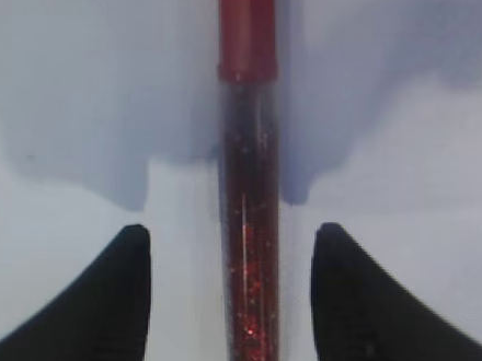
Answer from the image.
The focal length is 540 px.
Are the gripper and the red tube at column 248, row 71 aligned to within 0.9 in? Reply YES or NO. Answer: NO.
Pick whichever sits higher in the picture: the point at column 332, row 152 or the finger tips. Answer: The point at column 332, row 152.
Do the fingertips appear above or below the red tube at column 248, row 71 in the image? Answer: Below.
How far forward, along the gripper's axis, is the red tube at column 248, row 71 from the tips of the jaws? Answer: About 0.6 in.
